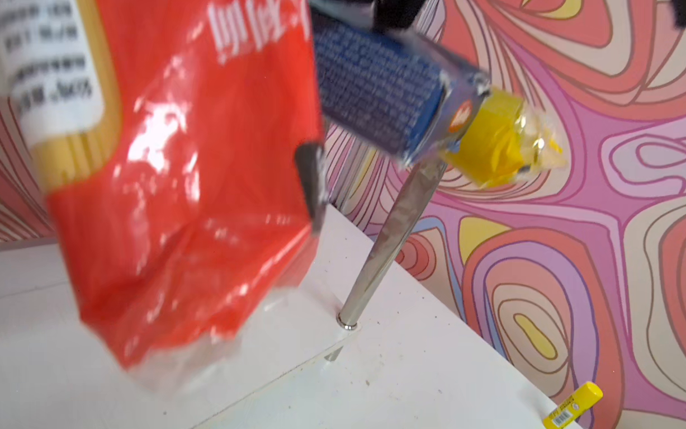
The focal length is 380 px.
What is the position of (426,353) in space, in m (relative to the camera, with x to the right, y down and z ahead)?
(0.135, 0.218, 0.629)

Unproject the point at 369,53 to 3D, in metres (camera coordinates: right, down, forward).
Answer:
(0.008, -0.052, 0.138)

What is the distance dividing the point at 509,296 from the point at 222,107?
30.90 inches

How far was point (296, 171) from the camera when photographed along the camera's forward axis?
83 mm

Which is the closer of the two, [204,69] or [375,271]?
[204,69]

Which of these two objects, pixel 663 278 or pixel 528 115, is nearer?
pixel 528 115

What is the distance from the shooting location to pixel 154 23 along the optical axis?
0.257 feet

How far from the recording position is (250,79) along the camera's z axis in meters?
0.085

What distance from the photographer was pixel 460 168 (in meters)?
0.212

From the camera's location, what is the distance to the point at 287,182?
0.083 m

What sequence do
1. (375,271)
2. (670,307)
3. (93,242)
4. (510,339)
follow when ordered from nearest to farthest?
(93,242), (375,271), (670,307), (510,339)

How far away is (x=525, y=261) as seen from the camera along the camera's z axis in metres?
0.742

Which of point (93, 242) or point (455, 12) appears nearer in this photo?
point (93, 242)

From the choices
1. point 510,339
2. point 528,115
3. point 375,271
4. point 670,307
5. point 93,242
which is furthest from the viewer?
point 510,339

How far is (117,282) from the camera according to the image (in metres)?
0.068

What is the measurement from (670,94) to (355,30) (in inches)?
26.02

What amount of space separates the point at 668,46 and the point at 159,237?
75.9 centimetres

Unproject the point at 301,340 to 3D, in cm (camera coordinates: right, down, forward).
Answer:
(-5.2, 14.3, 44.1)

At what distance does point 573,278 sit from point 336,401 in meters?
0.479

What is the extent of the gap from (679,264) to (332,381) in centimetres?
54.2

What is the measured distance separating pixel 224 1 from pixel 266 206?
0.044 m

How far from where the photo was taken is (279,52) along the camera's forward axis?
8.7cm

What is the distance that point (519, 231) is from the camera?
74.5 centimetres
